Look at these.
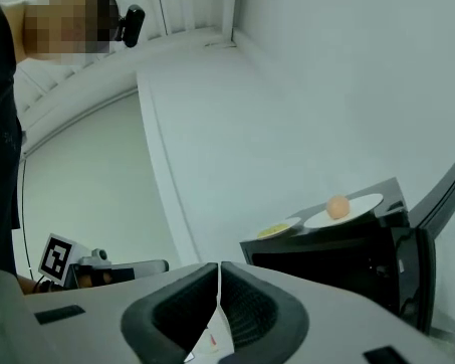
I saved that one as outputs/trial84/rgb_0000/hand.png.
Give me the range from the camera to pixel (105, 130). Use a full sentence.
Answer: Pixel (105, 130) sits 113.8 centimetres from the camera.
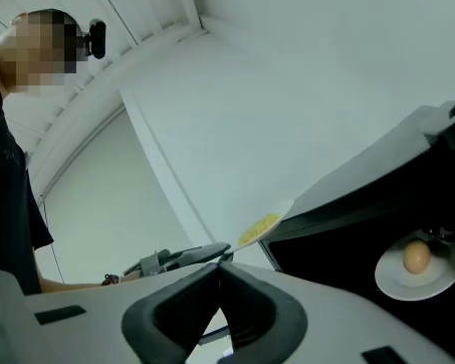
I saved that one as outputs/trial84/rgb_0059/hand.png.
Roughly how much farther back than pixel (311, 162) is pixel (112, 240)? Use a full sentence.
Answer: The front-to-back separation from pixel (311, 162) back to pixel (112, 240) is 25.0 centimetres.
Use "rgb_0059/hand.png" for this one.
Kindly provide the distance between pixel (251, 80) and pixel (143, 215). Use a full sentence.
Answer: Pixel (251, 80) and pixel (143, 215) are 122.0 centimetres apart.
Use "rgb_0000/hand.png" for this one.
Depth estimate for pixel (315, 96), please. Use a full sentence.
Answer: Looking through the camera, pixel (315, 96) is about 80.8 centimetres away.
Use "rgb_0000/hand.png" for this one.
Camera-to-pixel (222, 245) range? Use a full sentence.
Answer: The depth of pixel (222, 245) is 79.1 centimetres.
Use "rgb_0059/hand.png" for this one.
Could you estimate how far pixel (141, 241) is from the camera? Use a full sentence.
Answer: The camera is separated from pixel (141, 241) by 97.4 centimetres.
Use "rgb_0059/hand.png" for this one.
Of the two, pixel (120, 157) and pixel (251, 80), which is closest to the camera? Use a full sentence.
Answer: Depth-wise, of pixel (120, 157) and pixel (251, 80), the nearer is pixel (251, 80).
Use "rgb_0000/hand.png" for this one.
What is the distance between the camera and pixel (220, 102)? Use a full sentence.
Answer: The depth of pixel (220, 102) is 105.1 centimetres.
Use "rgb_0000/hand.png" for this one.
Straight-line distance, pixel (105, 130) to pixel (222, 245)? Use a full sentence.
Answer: Taking depth into account, pixel (105, 130) and pixel (222, 245) are 142.3 centimetres apart.
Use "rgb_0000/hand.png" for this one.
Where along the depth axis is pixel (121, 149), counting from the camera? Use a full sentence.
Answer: The estimated depth of pixel (121, 149) from the camera is 109.5 centimetres.
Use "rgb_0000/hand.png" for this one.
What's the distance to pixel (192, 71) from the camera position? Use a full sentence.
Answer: Pixel (192, 71) has a depth from the camera of 114.6 centimetres.
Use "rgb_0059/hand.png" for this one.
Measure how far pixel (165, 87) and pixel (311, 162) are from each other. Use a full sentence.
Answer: Measured in 3D, the distance from pixel (165, 87) to pixel (311, 162) is 115.2 centimetres.
